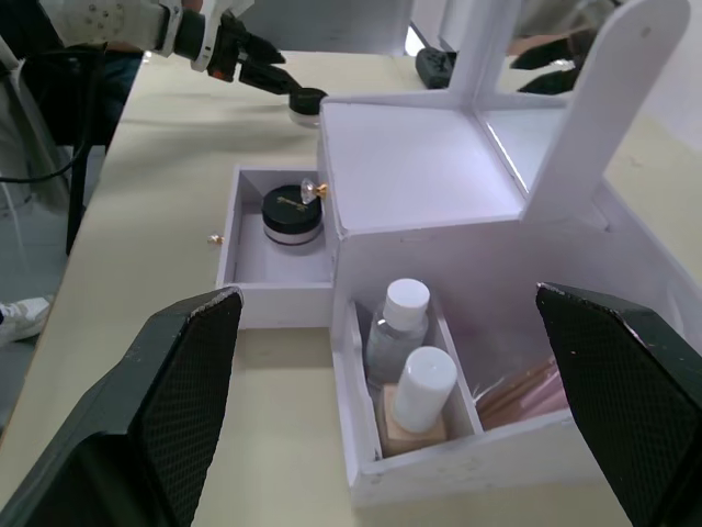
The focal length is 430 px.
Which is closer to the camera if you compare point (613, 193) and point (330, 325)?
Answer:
point (613, 193)
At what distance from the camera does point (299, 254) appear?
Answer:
approximately 15.8 in
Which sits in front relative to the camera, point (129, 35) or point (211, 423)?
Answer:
point (211, 423)
